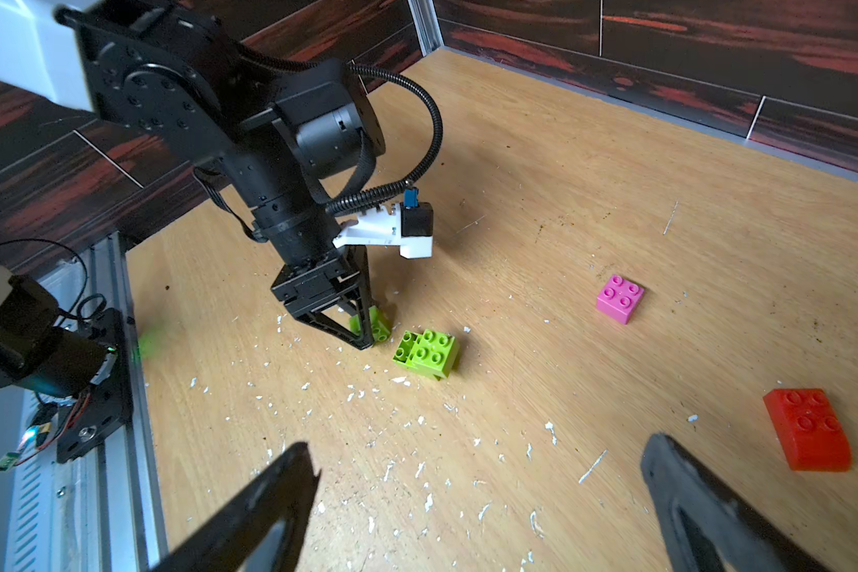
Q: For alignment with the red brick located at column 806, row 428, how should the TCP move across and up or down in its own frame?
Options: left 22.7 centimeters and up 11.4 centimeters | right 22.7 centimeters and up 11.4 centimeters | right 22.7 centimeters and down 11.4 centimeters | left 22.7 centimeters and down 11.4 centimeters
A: right 22.7 centimeters and down 11.4 centimeters
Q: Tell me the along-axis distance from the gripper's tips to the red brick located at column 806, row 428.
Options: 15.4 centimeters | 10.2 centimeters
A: 10.2 centimeters
